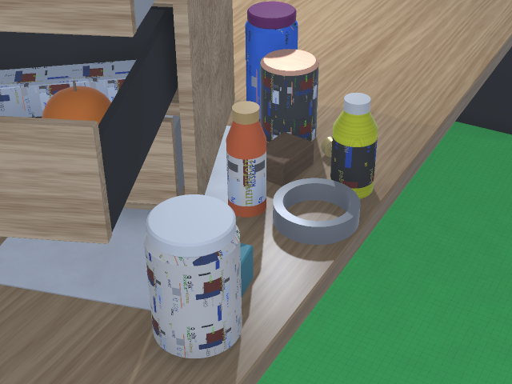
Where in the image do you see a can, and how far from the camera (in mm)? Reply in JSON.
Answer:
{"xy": [289, 94], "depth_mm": 1028}

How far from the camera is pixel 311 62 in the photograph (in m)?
1.034

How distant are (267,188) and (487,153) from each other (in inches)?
57.11

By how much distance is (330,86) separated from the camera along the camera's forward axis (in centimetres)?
123.0

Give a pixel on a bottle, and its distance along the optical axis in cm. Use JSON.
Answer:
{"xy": [246, 161], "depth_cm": 90.5}

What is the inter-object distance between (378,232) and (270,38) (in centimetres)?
101.5

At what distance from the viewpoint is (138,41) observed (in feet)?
2.912

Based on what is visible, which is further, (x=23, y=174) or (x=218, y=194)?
(x=218, y=194)

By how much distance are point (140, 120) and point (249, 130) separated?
0.168m

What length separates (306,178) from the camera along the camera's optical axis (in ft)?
3.188

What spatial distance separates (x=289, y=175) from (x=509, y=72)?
1490 millimetres

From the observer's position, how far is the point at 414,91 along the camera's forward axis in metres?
1.212

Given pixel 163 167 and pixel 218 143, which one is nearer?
pixel 163 167

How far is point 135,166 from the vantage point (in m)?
0.749

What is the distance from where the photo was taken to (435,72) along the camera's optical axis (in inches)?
49.85

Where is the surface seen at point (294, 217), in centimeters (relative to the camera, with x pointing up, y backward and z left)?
(-2.8, -90.6, -4.3)

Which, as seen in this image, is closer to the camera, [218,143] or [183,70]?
[183,70]

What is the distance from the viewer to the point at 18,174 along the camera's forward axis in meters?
0.642

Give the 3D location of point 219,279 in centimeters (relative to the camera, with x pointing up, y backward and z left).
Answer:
(-7.5, -71.0, 3.1)
